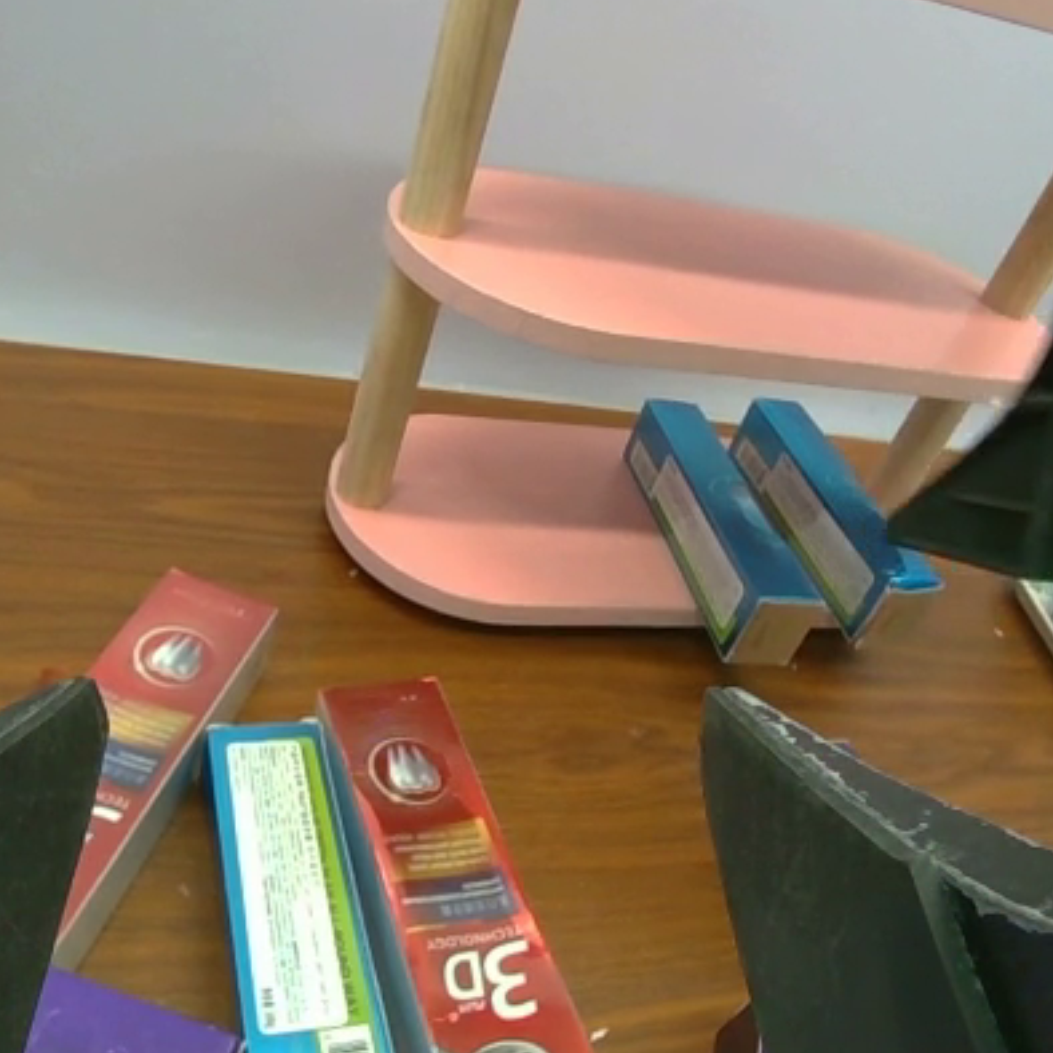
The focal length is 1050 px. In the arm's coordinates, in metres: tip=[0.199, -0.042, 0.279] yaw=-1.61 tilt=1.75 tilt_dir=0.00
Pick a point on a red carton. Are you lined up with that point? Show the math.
Red carton: at (495, 1048)
Going straight down, the gripper lands: below the picture
Offset right in the picture ≈ 0.079 m
Offset up in the picture ≈ 0.071 m
Picture right, in the arm's axes = (cos(yaw), sin(yaw)) = (cos(-1.61), sin(-1.61)) = (-0.039, -0.999)
Picture up, in the arm's axes = (-sin(yaw), cos(yaw)) = (0.999, -0.039)
Move = offset right * picture right + offset up * picture up = 0.079 * (-0.039, -0.999) + 0.071 * (0.999, -0.039) = (0.068, -0.082) m
Goal = tip + move = (0.199, -0.042) + (0.068, -0.082) = (0.267, -0.124) m
Distance to move = sqrt(0.068^2 + (-0.082)^2) = 0.107 m
Lined up (within 0.02 m)? 0.107 >= 0.02, so no
